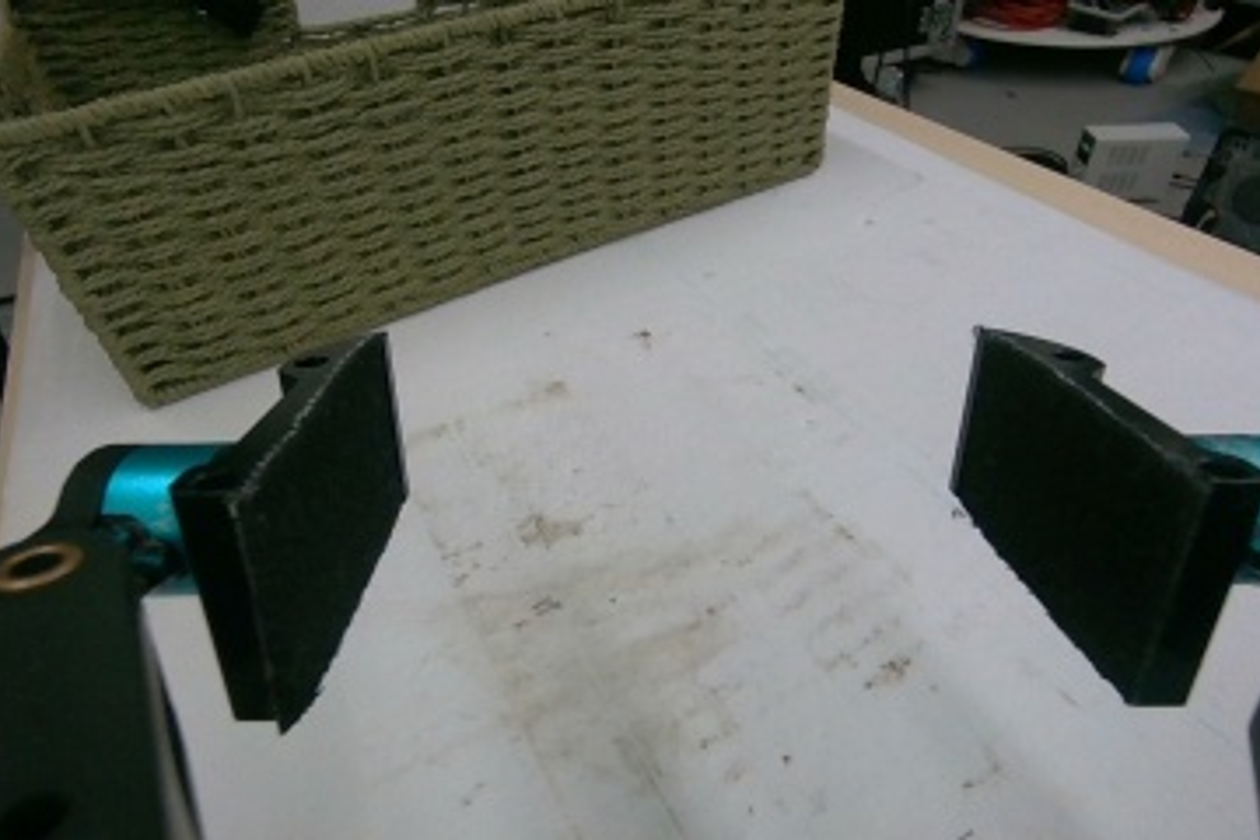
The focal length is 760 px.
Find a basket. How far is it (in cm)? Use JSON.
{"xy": [407, 159], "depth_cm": 32.7}
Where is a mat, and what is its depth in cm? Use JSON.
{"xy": [719, 579], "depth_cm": 24.4}
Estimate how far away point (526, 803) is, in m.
0.195
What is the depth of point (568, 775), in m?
0.200
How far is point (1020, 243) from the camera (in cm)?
38.4
